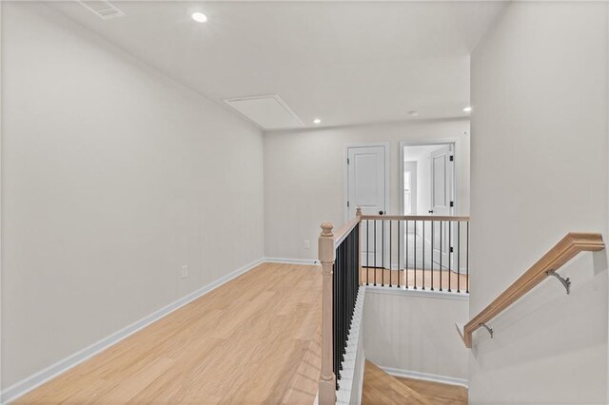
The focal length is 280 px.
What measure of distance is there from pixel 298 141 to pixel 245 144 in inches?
39.2

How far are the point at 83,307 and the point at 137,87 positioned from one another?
1853mm

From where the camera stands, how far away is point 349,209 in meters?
4.72

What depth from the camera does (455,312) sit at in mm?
3346

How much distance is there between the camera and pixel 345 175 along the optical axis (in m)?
4.71

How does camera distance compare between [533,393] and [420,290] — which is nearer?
[533,393]

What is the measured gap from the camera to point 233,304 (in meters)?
3.04

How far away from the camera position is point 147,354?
6.95 feet

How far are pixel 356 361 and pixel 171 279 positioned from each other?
1.97 meters

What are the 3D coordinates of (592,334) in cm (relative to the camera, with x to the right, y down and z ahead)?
(108, 50, 105)

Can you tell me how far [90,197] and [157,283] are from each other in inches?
41.4

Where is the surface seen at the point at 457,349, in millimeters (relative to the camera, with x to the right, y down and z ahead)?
(1855, 1786, 3377)

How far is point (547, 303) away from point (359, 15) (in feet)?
6.59

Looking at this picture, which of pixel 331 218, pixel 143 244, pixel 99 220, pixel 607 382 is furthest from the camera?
pixel 331 218

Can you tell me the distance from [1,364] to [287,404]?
1653 mm

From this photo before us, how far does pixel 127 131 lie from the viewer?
7.82 feet

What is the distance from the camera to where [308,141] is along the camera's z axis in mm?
4887

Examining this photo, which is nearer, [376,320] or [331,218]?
[376,320]

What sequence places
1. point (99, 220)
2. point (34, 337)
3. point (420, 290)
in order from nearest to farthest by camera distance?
1. point (34, 337)
2. point (99, 220)
3. point (420, 290)

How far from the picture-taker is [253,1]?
1.75 meters

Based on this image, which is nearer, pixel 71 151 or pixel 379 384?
pixel 71 151

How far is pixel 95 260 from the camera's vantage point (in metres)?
2.12

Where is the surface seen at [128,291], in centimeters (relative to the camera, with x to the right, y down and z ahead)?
(-152, 77, 240)
